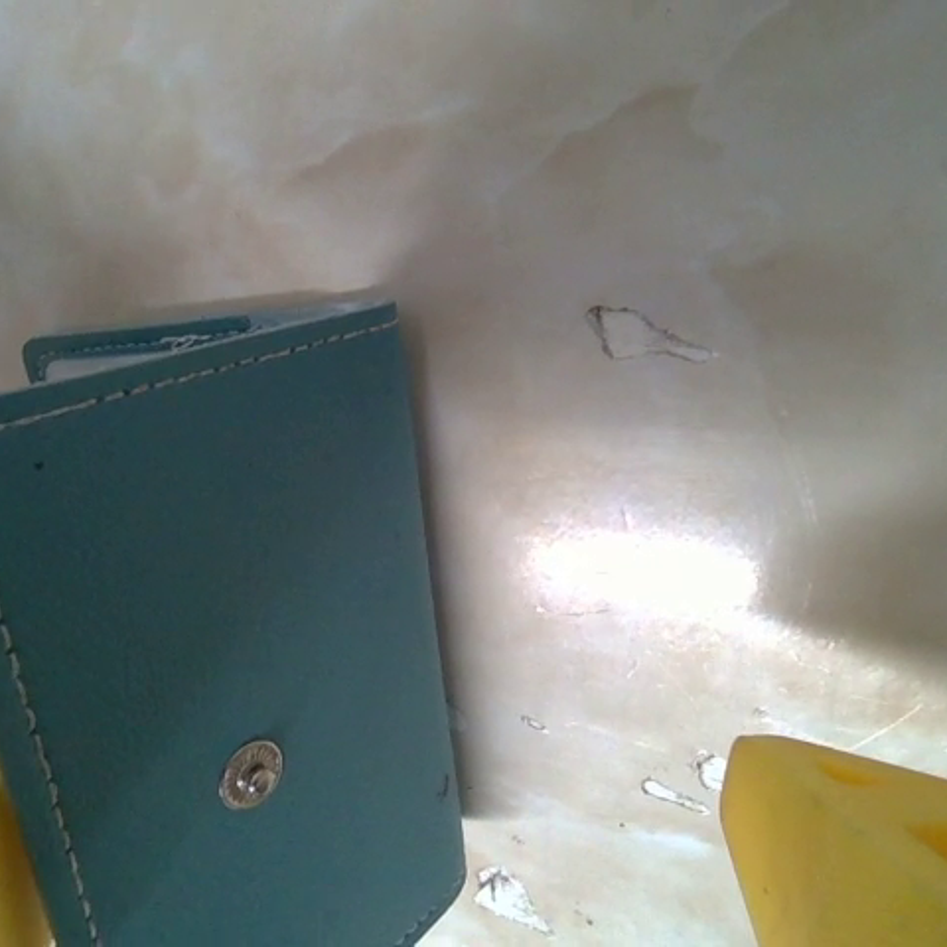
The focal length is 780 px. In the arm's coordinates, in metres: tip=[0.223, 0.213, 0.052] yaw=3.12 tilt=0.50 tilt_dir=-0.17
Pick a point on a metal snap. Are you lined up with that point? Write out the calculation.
Metal snap: pixel (251, 774)
Going straight down, the gripper lands at: (528, 607)
Error right in the image ~ -0.021 m
Error up in the image ~ -0.005 m
Image right, in the arm's axes = (cos(yaw), sin(yaw)) = (cos(3.12), sin(3.12)) = (-1.000, 0.022)
Image up, in the arm's axes = (-sin(yaw), cos(yaw)) = (-0.022, -1.000)
Move = error right * image right + error up * image up = -0.021 * (-1.000, 0.022) + (-0.005) * (-0.022, -1.000) = (0.021, 0.005) m
Target = tip + move = (0.223, 0.213) + (0.021, 0.005) = (0.244, 0.218) m
Distance to move = sqrt(0.021**2 + 0.005**2) = 0.022 m
Lined up (within 0.02 m)? 0.022 >= 0.02, so no
